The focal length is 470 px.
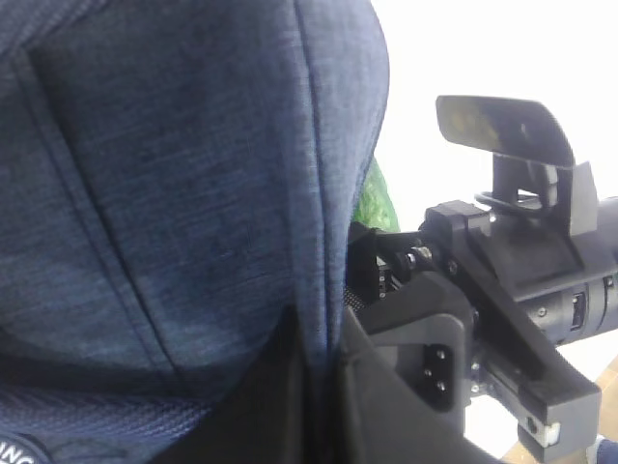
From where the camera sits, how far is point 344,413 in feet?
0.25

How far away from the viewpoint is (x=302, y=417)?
76mm

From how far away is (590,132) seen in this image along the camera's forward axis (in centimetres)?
47.7

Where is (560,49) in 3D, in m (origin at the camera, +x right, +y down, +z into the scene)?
(0.234, -0.155, 0.447)

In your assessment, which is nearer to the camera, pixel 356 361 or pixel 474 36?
pixel 356 361

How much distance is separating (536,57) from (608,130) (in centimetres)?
13.3

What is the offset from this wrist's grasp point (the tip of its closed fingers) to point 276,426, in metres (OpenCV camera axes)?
(-0.007, -0.005, -0.051)

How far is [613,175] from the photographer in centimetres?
50.0

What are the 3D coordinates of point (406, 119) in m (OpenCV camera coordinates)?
(0.074, -0.075, 0.366)

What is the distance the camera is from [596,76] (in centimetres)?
48.0

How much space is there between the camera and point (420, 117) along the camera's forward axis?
14.74 inches

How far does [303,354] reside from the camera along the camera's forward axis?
0.302 feet

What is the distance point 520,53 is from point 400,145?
155mm

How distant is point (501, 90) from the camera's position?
1.350 feet

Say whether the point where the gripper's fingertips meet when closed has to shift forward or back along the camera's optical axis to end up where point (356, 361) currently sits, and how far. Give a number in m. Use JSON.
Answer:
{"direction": "back", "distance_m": 0.030}

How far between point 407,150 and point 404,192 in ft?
0.11

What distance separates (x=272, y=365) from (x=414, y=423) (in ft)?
0.09

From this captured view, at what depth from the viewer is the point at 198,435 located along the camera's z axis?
67 mm

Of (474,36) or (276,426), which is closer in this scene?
(276,426)

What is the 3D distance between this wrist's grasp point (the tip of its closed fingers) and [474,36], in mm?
352

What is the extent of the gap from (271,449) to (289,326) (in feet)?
0.14

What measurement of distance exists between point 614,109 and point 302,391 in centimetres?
54.5

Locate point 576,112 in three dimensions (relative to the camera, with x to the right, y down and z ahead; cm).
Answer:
(25.9, -10.0, 46.4)
